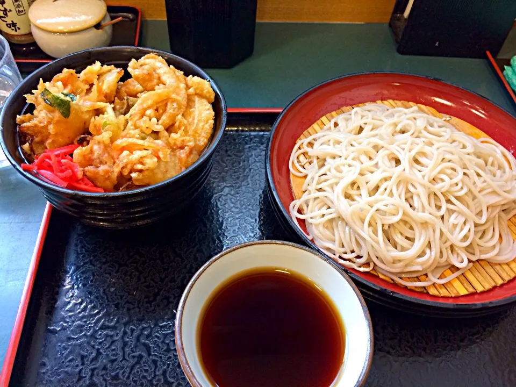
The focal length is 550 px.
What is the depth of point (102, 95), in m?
0.359
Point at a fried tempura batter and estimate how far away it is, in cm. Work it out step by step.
Position in the image: (123, 120)
Edge pixels: (16, 120), (213, 121)
Apparent span = √((213 - 16)² + (121 - 120)²) = 197 px
Actual span ≈ 12.5 cm
Distance from the camera = focal length × actual span / apparent span = 550 × 12.5 / 197 = 34.9 cm
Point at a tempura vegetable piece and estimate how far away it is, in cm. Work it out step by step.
Position in the image: (52, 121)
Edge pixels: (16, 117), (88, 126)
Apparent span = √((88 - 16)² + (126 - 117)²) = 73 px
Actual span ≈ 4.4 cm
Distance from the camera = focal length × actual span / apparent span = 550 × 4.4 / 73 = 33.2 cm
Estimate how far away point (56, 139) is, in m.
0.338
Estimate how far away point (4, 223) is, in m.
0.382
